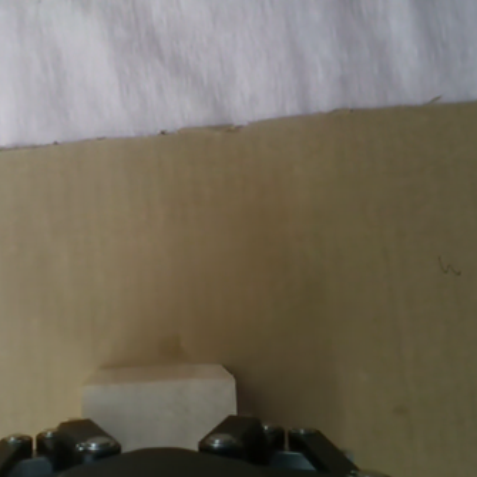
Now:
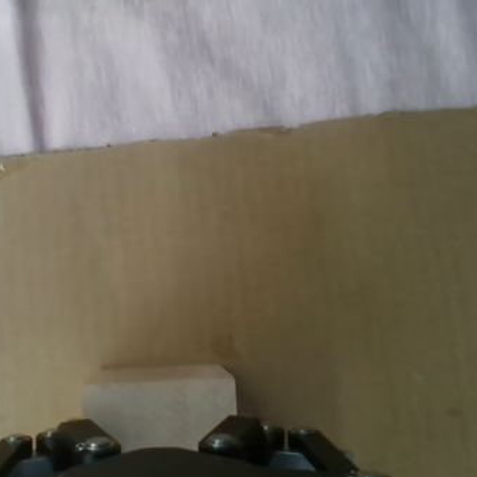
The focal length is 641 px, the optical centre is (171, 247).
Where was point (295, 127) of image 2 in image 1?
[244, 125]
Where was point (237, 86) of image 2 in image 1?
[186, 82]
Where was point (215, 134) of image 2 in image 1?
[164, 132]
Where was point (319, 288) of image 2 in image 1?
[267, 287]
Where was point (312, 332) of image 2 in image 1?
[260, 332]
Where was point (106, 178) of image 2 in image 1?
[52, 177]
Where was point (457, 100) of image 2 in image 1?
[408, 97]
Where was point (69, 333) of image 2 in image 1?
[14, 335]
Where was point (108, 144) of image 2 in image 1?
[56, 142]
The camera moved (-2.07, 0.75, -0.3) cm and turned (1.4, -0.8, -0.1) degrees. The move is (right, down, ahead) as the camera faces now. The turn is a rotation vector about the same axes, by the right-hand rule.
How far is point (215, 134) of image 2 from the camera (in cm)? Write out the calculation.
In image 1: (164, 132)
Lens distortion: small
Without the rotation = (164, 132) rotated by (-1.4, 0.8, 0.1) degrees = (173, 148)
Parallax in x = 173 − 215 = -42 px
Pixels from centre = 173 − 171 = 2 px
Depth = (focal length × move right − pixels from centre × move ahead) ÷ parallax = (641 × (-2.07) − 2 × (-0.3)) ÷ (-42) = (-1326.87 − (-0.6)) ÷ (-42) = -1326.27 ÷ (-42) = 31.6 cm
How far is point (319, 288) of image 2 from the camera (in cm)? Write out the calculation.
In image 1: (267, 287)
Lens distortion: small
Without the rotation = (267, 287) rotated by (-1.4, 0.8, 0.1) degrees = (276, 303)
Parallax in x = 276 − 319 = -43 px
Pixels from centre = 276 − 171 = 105 px
Depth = (focal length × move right − pixels from centre × move ahead) ÷ parallax = (641 × (-2.07) − 105 × (-0.3)) ÷ (-43) = (-1326.87 − (-31.5)) ÷ (-43) = -1295.37 ÷ (-43) = 30.1 cm
